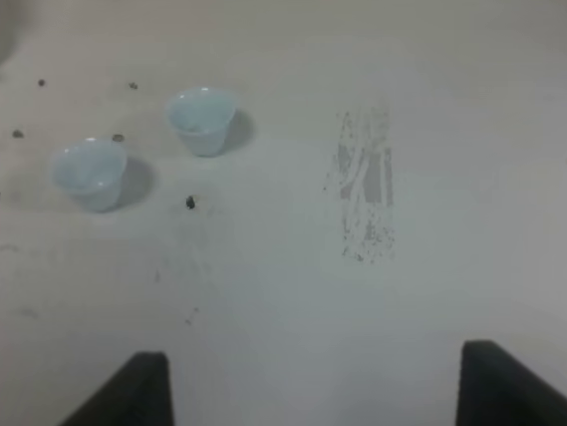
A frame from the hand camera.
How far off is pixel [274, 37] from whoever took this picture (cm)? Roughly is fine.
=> It's 63cm away.
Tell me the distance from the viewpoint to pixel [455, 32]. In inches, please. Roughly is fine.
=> 25in.
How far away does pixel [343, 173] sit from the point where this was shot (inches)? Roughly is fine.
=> It's roughly 20in from the lens.
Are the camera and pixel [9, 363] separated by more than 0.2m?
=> Yes
